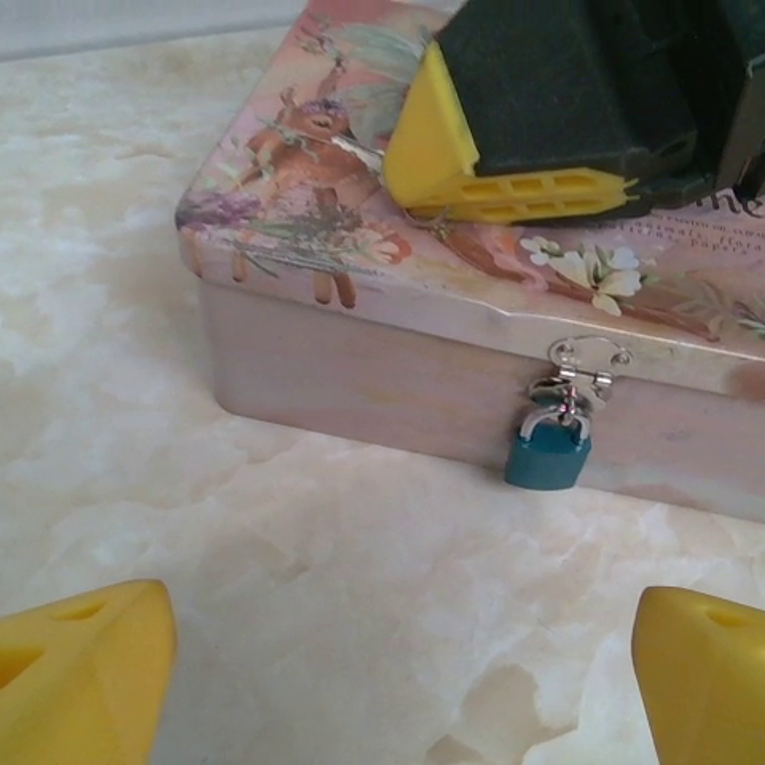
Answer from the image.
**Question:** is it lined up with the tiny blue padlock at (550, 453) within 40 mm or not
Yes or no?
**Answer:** No

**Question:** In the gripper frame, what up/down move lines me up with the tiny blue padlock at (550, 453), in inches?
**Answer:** Down 1.4 in

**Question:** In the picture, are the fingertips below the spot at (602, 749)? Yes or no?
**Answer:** No

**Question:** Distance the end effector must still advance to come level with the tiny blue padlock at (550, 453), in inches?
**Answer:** Approx. 4.0 in

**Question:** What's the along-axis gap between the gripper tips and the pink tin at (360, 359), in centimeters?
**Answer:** Approx. 11.1 cm

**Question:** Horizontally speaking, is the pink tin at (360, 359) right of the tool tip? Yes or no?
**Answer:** No

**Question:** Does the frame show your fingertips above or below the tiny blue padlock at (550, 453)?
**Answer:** Below

